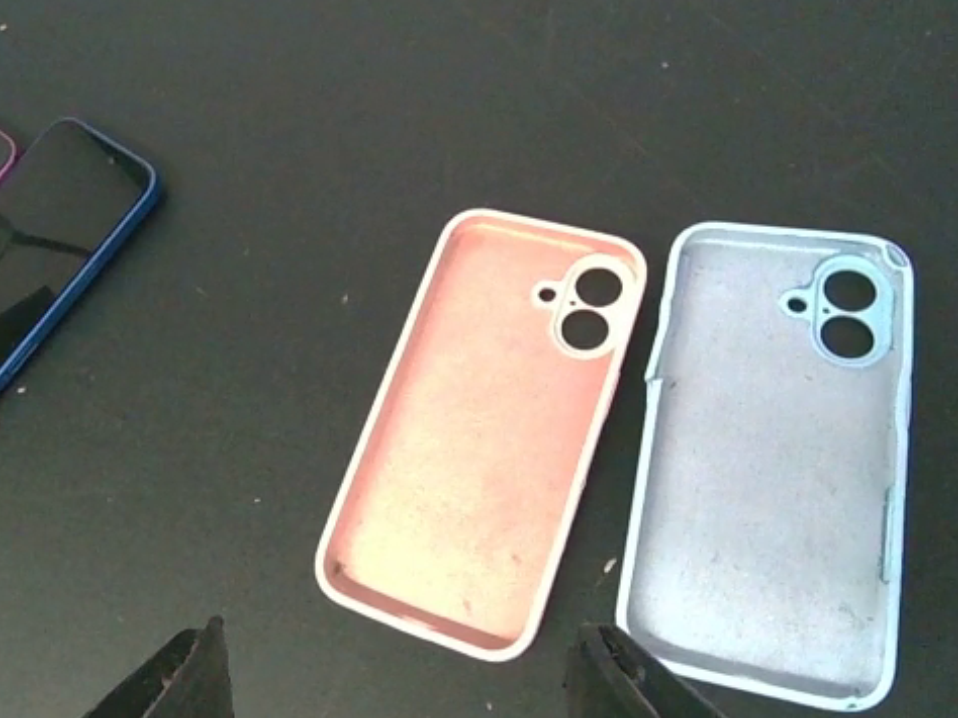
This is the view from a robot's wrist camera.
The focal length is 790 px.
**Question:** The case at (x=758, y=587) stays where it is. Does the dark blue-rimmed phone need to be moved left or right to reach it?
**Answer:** right

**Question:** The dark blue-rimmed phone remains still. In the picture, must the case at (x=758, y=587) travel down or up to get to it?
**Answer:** up

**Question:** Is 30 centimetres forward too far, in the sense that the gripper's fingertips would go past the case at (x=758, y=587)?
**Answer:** yes

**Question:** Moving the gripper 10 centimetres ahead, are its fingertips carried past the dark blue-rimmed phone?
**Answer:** no

